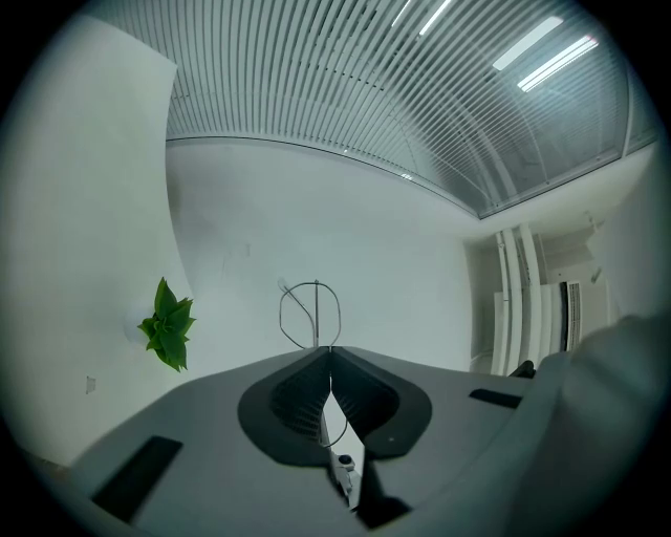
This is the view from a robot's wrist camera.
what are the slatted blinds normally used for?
controlling light and privacy
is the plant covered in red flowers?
no, it only has green leaves.
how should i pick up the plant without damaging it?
hold it gently by the pot or base so you don't crush or tear the leaves.
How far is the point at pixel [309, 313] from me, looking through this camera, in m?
0.645 metres
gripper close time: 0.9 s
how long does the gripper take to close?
0.9 s
